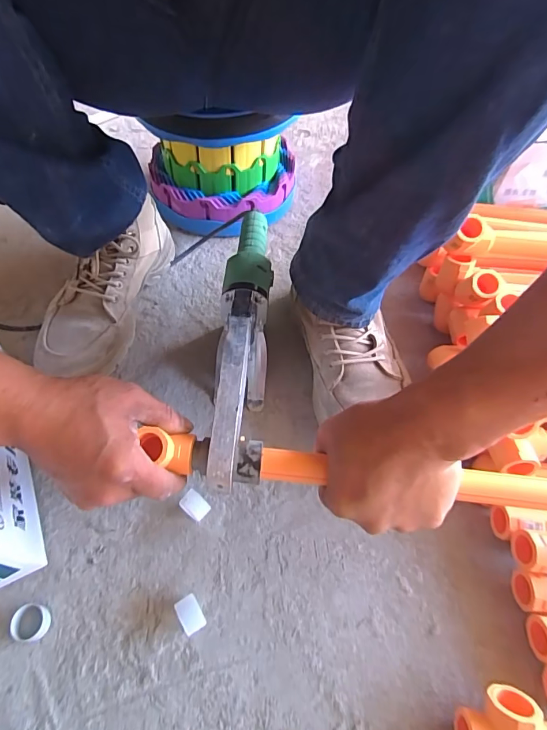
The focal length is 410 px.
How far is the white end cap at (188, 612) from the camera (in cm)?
36.1
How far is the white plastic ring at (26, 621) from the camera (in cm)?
36.1
